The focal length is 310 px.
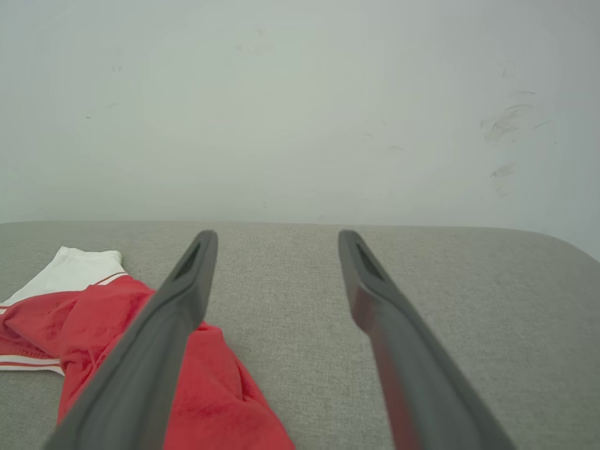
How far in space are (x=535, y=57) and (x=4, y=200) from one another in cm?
125.7

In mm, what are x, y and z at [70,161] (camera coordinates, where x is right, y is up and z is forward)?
(-553, 154, 680)

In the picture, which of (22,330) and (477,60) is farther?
(477,60)

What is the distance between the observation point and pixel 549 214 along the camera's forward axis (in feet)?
2.155

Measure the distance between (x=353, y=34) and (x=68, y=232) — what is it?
0.603m

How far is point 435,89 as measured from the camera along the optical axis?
1.817 feet

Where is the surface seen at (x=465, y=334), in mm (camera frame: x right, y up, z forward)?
(157, -104, 299)

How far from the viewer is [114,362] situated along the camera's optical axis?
0.059m

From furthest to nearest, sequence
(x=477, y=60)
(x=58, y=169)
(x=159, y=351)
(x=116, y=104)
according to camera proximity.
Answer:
(x=58, y=169), (x=116, y=104), (x=477, y=60), (x=159, y=351)

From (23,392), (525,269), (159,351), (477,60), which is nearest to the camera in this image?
(159,351)

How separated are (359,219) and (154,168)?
1.582 feet

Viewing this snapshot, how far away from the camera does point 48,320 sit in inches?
10.75

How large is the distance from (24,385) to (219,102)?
527 millimetres

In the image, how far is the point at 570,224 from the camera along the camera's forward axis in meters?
0.664

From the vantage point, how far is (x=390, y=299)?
8.1cm

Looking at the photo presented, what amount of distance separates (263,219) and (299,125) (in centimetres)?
23.1

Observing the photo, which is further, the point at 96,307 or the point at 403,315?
the point at 96,307

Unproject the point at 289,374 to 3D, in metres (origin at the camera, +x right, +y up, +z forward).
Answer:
(-0.010, -0.128, 0.261)

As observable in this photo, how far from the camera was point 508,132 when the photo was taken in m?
0.582

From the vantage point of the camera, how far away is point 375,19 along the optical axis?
50.5cm

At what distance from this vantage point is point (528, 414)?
0.236 meters

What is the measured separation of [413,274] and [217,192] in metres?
0.473

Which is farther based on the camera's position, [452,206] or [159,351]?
[452,206]
